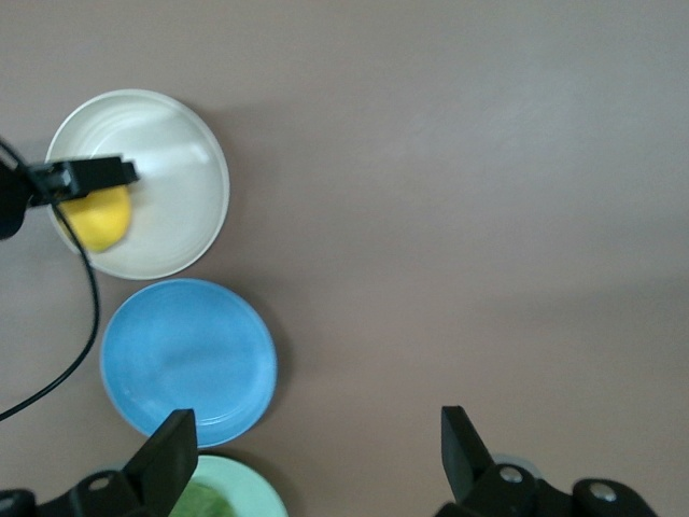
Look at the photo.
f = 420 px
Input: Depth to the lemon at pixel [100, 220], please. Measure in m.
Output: Estimated at 0.420 m.
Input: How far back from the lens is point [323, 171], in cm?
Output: Depth: 44.8 cm.
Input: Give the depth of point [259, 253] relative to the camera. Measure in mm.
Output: 463 mm from the camera.
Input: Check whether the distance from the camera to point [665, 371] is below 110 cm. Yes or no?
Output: Yes
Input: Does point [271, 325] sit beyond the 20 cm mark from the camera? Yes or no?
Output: Yes
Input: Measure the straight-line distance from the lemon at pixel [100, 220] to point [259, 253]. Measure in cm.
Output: It's about 16.3 cm.
